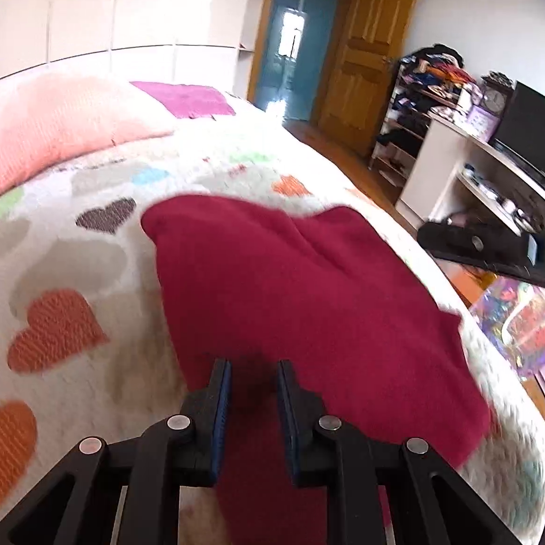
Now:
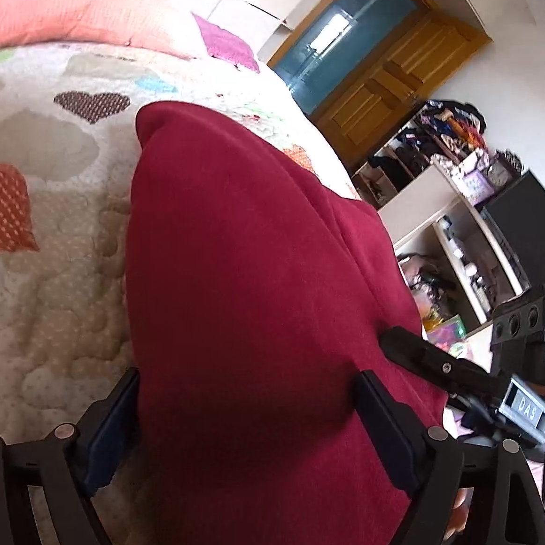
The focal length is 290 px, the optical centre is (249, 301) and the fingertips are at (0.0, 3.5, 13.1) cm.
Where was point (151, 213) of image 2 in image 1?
[176, 296]
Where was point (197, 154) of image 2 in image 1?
[191, 244]
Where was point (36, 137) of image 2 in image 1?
[76, 260]
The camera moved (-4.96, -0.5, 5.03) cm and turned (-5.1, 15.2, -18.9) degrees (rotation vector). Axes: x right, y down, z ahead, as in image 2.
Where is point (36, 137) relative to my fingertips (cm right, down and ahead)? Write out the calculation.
Same point in image 1: (76, 260)
Lens distortion: too large to triangulate
Depth ≈ 14.4 cm
Right of the camera ≈ -15.7 cm
Down from the camera ≈ -12.1 cm
Offset = (right, down, depth) - fingertips = (-15.7, -12.1, 14.4) - (0.0, 3.5, 13.1) = (-15.7, -15.6, 1.3) cm
If I closed now, would that point be between the fingertips? no
